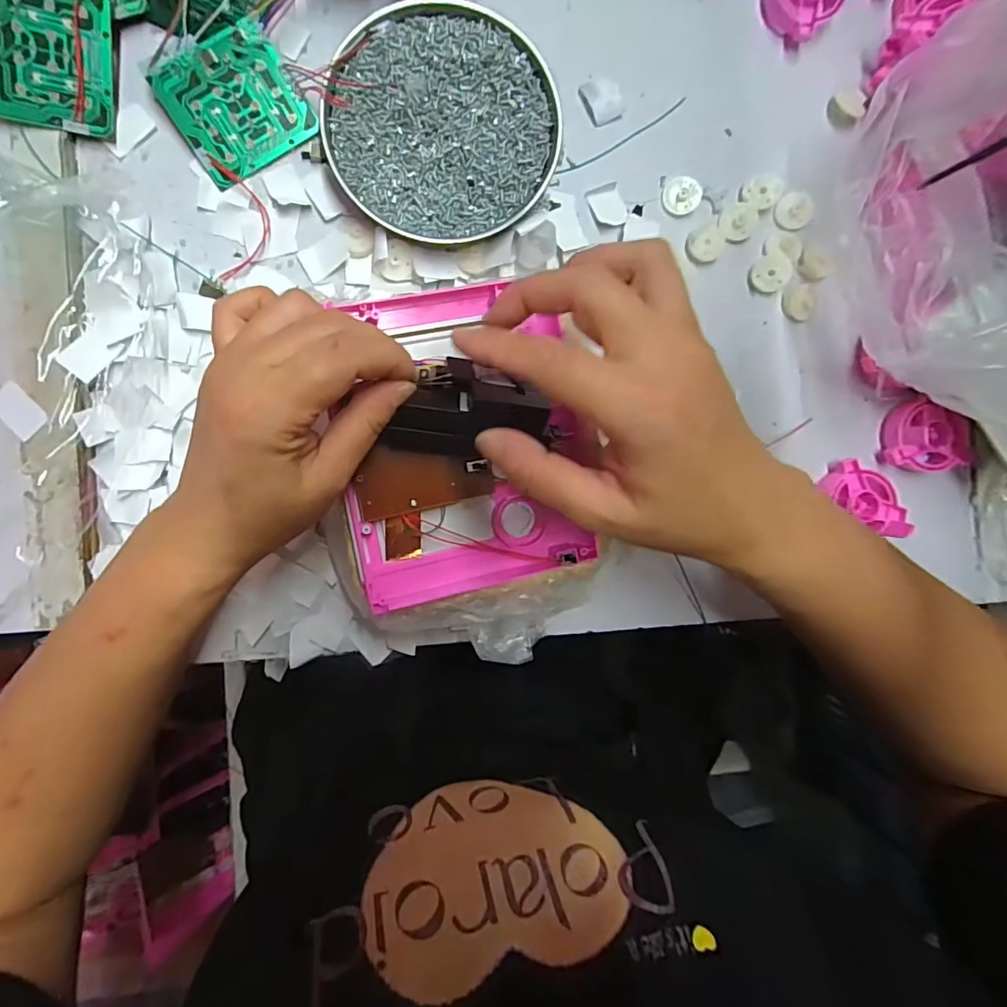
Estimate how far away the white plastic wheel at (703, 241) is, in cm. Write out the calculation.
Edges: (687, 254), (723, 235)
Real size ≈ 2.7 cm
Size in pixels = √((723 − 687)² + (254 − 235)²) = 41 px
Focal length ≈ 510 px
Depth = focal length × real size ÷ size in pixels = 510 × 2.7 ÷ 41 = 33.6 cm
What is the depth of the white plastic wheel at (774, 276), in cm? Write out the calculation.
Edges: (748, 273), (793, 273)
Real size ≈ 2.9 cm
Size in pixels = 793 − 748 = 45 px
Depth = focal length × real size ÷ size in pixels = 510 × 2.9 ÷ 45 = 32.9 cm
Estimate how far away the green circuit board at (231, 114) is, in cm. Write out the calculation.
Edges: (192, 43), (266, 167)
Real size ≈ 8.4 cm
Size in pixels = √((266 − 192)² + (167 − 43)²) = 144 px
Depth = focal length × real size ÷ size in pixels = 510 × 8.4 ÷ 144 = 29.8 cm
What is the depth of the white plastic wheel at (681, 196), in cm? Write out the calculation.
Edges: (660, 196), (703, 196)
Real size ≈ 2.8 cm
Size in pixels = 703 − 660 = 43 px
Depth = focal length × real size ÷ size in pixels = 510 × 2.8 ÷ 43 = 33.2 cm
